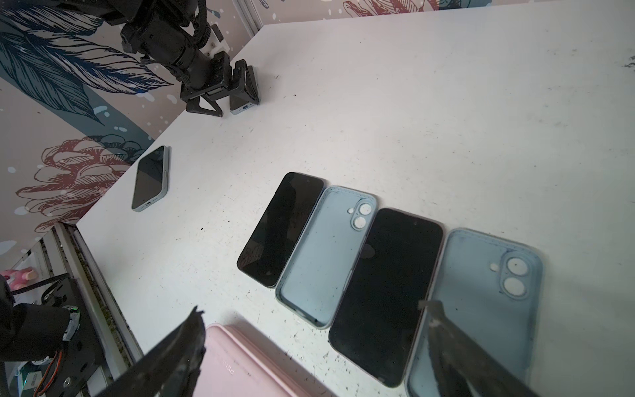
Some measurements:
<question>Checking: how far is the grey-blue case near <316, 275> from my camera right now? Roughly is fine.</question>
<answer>That's 0.25 metres.</answer>
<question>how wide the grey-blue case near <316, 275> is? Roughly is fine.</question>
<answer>I'd say 0.07 metres.</answer>
